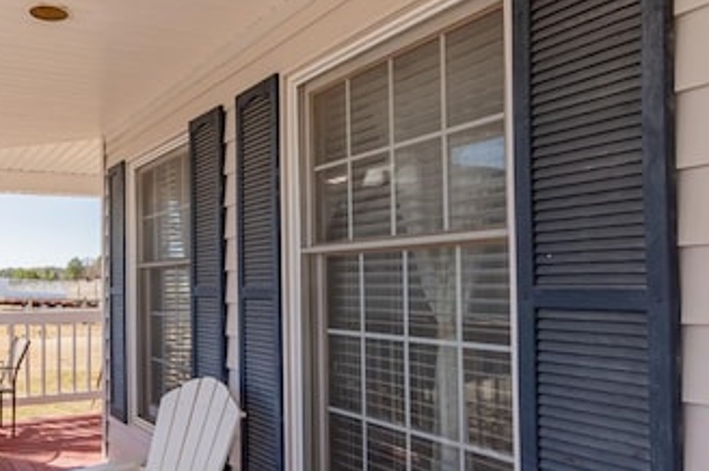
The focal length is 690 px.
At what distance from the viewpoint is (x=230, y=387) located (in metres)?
3.18

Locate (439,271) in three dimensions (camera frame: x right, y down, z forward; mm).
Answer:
(246, 111, 2192)

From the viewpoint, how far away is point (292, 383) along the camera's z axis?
272 centimetres

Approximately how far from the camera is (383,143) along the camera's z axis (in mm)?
2387

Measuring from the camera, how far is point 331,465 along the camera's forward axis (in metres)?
2.66

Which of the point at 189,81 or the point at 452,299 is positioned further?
the point at 189,81

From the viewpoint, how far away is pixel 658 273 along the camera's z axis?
1500 millimetres

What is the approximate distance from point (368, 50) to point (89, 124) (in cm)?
297

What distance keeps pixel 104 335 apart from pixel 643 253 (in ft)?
14.6

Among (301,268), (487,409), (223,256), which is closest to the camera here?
(487,409)

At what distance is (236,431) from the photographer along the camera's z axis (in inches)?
108

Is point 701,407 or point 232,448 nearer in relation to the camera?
point 701,407

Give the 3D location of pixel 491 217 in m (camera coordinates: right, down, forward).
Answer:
(0.36, -0.05, 2.02)

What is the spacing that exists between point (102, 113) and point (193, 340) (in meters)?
1.81

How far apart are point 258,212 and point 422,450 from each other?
122cm

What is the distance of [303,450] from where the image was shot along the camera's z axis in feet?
8.78

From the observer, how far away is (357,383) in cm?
254

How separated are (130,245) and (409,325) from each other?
276 centimetres

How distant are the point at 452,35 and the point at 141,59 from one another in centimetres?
183

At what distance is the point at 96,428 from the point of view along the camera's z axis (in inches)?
228

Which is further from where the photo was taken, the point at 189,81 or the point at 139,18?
the point at 189,81

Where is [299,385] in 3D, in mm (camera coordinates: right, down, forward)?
(-221, 587, 2695)

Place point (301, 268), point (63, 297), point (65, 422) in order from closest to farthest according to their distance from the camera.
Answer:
point (301, 268) < point (65, 422) < point (63, 297)
